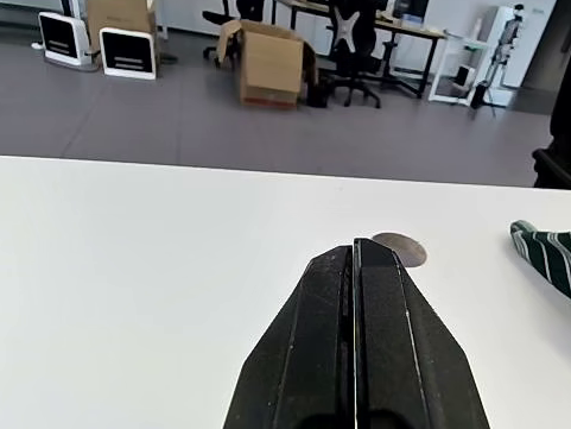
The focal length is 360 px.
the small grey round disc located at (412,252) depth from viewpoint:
37.3 centimetres.
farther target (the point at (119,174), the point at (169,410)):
The point at (119,174).
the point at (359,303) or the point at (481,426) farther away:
The point at (359,303).
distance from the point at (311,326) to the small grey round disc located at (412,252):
33.6 centimetres.
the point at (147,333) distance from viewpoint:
25.8 centimetres.
